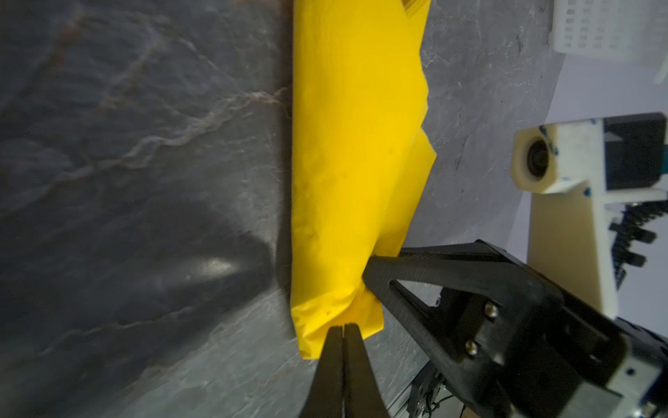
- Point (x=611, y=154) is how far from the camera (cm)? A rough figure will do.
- approximately 10 centimeters
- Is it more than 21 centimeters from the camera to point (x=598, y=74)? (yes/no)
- yes
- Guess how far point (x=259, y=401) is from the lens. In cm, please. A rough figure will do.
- approximately 12 centimeters
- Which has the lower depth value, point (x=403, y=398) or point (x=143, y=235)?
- point (x=143, y=235)
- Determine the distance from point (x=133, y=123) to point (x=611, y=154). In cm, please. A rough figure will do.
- approximately 17 centimeters
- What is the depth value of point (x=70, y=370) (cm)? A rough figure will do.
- approximately 7 centimeters
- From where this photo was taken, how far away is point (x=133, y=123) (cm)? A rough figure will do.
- approximately 6 centimeters
